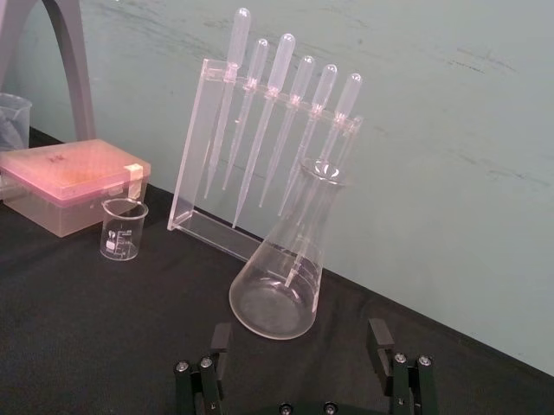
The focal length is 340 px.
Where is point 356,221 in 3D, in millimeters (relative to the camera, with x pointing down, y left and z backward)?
(17, -146, -657)

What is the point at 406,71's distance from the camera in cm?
54.9

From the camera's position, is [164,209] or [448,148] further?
[448,148]

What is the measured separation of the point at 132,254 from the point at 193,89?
460 millimetres

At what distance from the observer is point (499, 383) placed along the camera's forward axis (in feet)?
1.120

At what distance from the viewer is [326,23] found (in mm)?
568

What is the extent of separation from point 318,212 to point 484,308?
1.760ft

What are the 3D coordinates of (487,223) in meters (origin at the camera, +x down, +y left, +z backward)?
(0.018, -0.356, -0.581)

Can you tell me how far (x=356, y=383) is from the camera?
285 millimetres

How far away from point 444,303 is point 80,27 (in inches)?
27.72

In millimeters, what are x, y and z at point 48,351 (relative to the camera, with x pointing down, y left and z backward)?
(93, 156, -227)

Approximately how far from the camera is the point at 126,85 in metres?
0.731

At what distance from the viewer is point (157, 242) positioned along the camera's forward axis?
14.27 inches

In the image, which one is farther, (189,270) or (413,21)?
(413,21)

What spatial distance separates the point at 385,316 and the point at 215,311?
0.192 metres

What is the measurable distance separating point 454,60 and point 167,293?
530mm

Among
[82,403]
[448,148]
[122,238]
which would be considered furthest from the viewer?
[448,148]

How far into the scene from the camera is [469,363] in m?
0.353

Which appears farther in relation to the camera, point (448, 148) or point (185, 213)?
point (448, 148)

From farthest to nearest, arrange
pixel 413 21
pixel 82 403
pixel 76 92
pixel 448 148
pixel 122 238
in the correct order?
pixel 448 148 → pixel 413 21 → pixel 76 92 → pixel 122 238 → pixel 82 403

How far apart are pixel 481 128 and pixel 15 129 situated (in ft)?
2.132

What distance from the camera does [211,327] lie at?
28.8cm

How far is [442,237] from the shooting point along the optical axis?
0.613 meters
